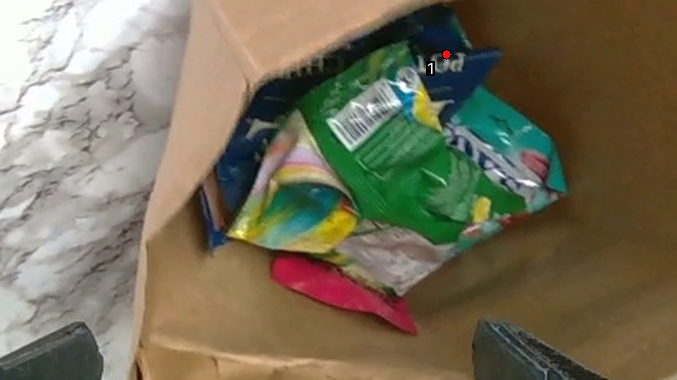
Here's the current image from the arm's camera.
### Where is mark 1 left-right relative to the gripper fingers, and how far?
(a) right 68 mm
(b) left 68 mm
a

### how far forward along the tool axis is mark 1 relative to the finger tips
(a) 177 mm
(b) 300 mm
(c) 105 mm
a

